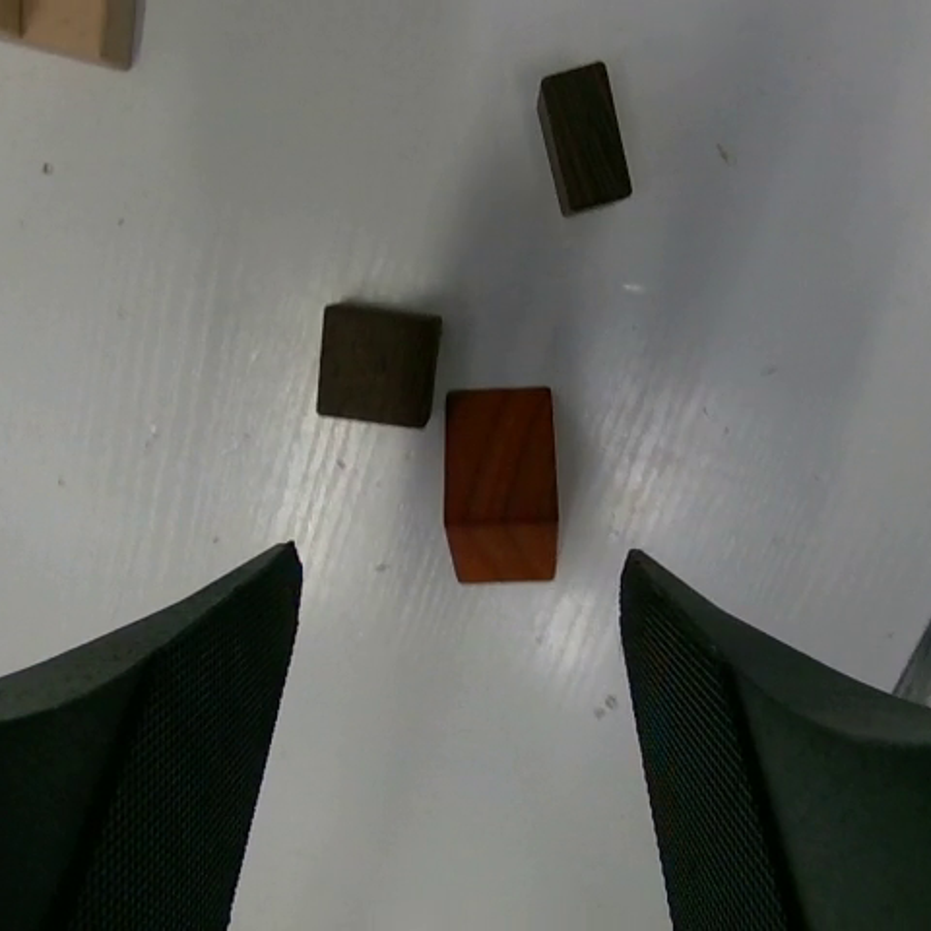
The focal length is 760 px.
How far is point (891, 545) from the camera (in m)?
0.221
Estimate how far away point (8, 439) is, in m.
0.222
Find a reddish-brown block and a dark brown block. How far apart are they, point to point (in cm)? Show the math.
Reddish-brown block: pixel (499, 431), depth ≈ 20.8 cm
Dark brown block: pixel (577, 97), depth ≈ 16.6 cm
Gap in the image plane ≈ 7.3 cm
Depth gap = 20.8 - 16.6 = 4.2 cm
Total distance = √(gap in the image plane² + depth gap²) = √(7.3² + 4.2²) = 8.4 cm
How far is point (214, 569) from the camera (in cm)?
23.1
